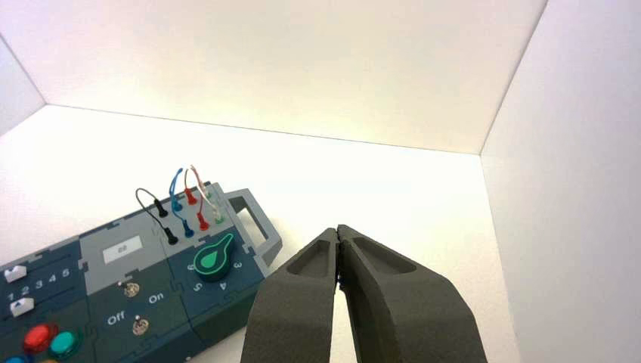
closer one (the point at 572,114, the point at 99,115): The point at 572,114
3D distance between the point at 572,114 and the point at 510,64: 208 mm
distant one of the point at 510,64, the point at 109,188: The point at 109,188
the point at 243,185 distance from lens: 644 mm
